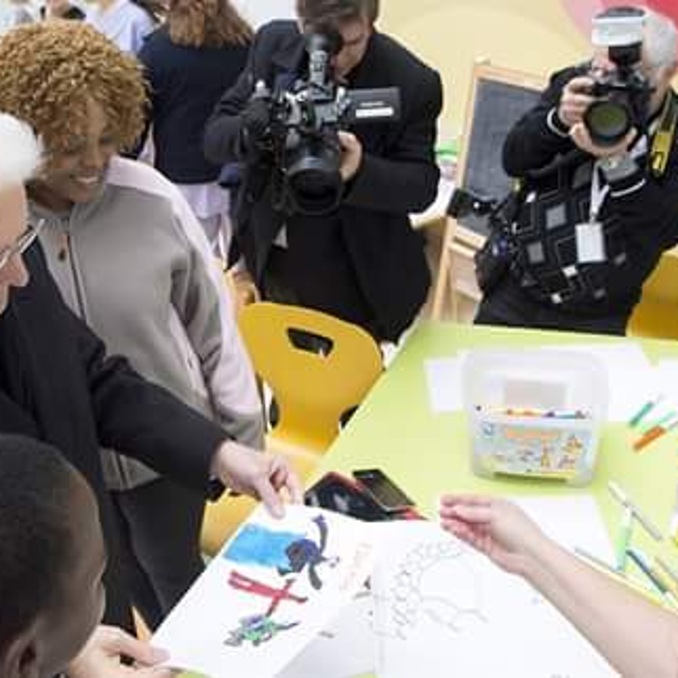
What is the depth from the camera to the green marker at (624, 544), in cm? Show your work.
Edge pixels: (629, 509), (621, 571)
Physical size parallel to the image plane: about 9.9 cm
Apparent size = sqrt((629 - 621)^2 + (571 - 509)^2) = 63 px
Focal length: about 890 px
Distance from the camera = focal length * physical size / apparent size = 890 * 9.9 / 63 = 139.9 cm
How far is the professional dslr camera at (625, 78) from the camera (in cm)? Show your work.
Edge pixels: (622, 7), (608, 147)
Physical size parallel to the image plane: about 29.3 cm
Apparent size = sqrt((622 - 608)^2 + (147 - 7)^2) = 141 px
Distance from the camera = focal length * physical size / apparent size = 890 * 29.3 / 141 = 184.9 cm
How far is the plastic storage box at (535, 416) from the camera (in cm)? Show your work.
Edge pixels: (463, 405), (607, 405)
Physical size parallel to the image plane: about 24.8 cm
Apparent size = 607 - 463 = 144 px
Distance from the camera = focal length * physical size / apparent size = 890 * 24.8 / 144 = 153.3 cm
